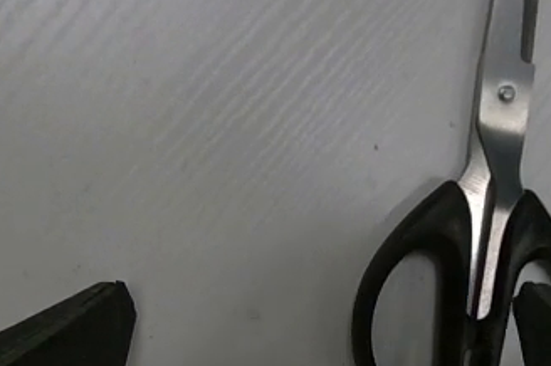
In which direction and by how much should the end effector translate sideways to align with the black-handled scissors, in meters? Format: JSON Count right as positive. Answer: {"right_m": 0.041}
How much more must the gripper move forward for its fingers to be level with the black-handled scissors, in meters? Format: JSON Answer: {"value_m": 0.025}
